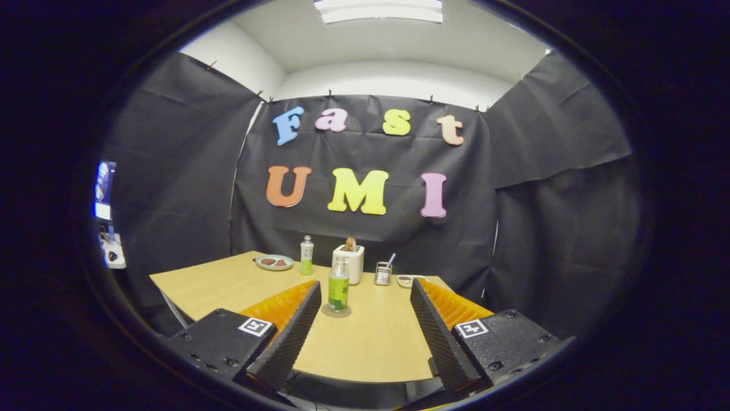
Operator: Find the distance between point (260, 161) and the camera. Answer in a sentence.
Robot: I'd estimate 1125 millimetres.
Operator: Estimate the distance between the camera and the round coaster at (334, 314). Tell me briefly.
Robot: 469 millimetres.
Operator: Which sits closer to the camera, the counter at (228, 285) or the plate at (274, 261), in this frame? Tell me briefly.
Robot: the counter
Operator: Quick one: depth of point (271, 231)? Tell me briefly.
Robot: 1072 millimetres, roughly.
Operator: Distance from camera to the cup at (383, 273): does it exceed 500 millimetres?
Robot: yes
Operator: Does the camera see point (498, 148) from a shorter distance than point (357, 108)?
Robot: yes
